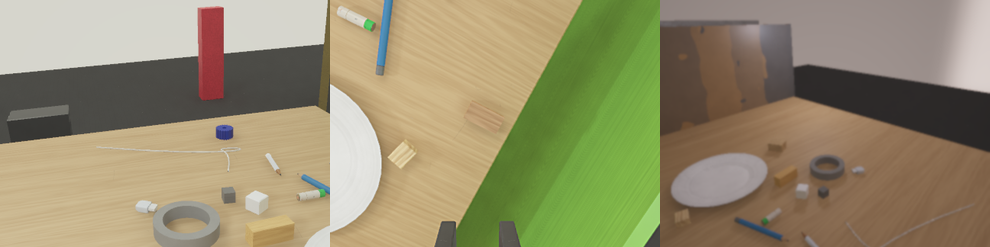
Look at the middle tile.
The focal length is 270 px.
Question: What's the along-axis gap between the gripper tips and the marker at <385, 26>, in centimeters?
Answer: 24 centimeters.

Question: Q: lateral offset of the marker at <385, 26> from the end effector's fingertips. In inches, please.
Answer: Left by 5 inches.

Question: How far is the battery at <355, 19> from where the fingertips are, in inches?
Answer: 13 inches.

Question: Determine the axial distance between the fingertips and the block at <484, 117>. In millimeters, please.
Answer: 239 millimeters.

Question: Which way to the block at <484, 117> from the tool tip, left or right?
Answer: Right.

